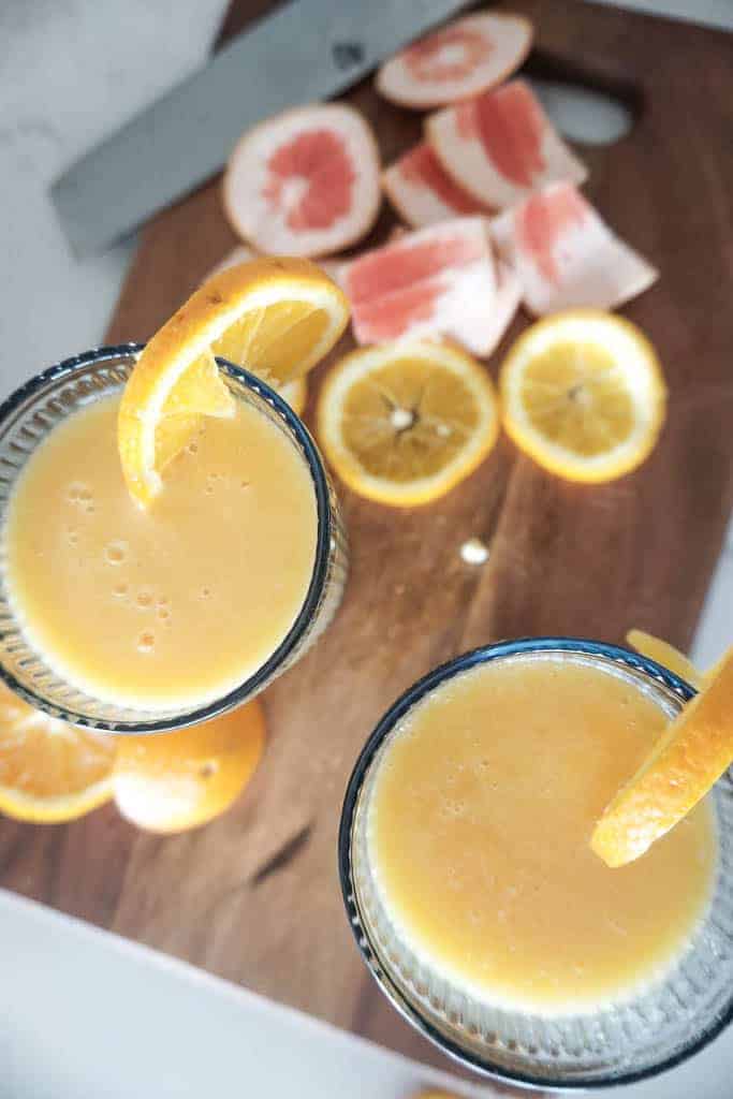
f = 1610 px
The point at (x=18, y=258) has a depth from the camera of 41 centimeters.
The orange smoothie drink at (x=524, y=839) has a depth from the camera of 32 centimeters.
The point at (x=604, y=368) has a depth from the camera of 37 centimeters.
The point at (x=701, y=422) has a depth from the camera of 37 centimeters.
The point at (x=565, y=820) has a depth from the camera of 32 centimeters.
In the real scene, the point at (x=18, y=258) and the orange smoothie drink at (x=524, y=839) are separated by 20 centimeters, point to point.
